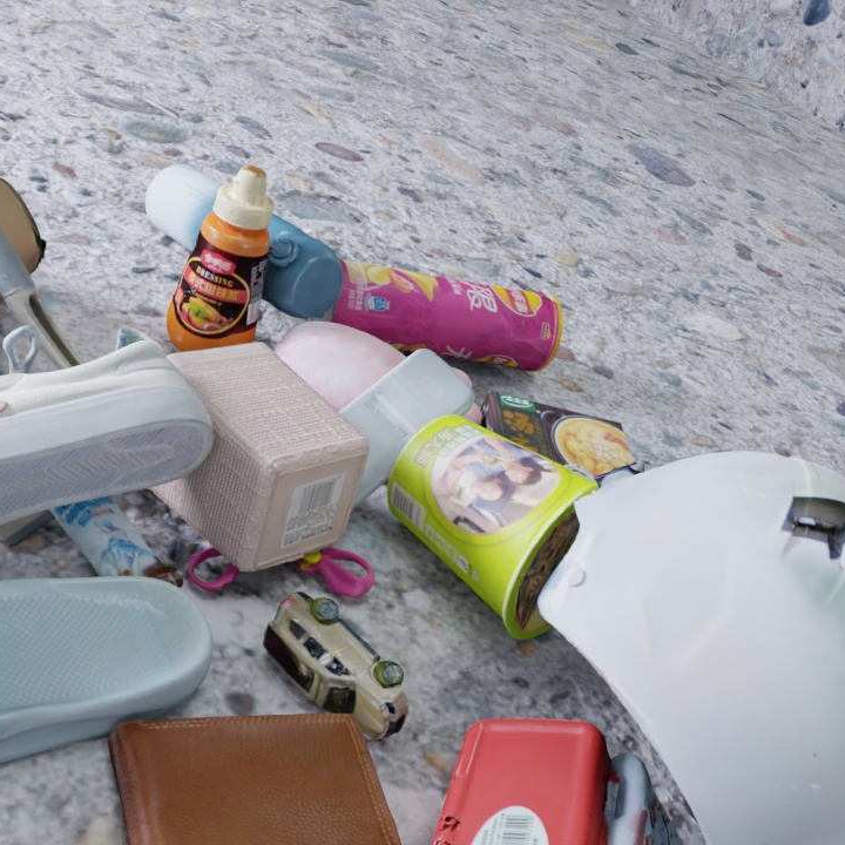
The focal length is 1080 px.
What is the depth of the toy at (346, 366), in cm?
80.4
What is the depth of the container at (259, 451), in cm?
63.5
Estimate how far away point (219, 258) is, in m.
0.74
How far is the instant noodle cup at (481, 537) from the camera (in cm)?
68.2
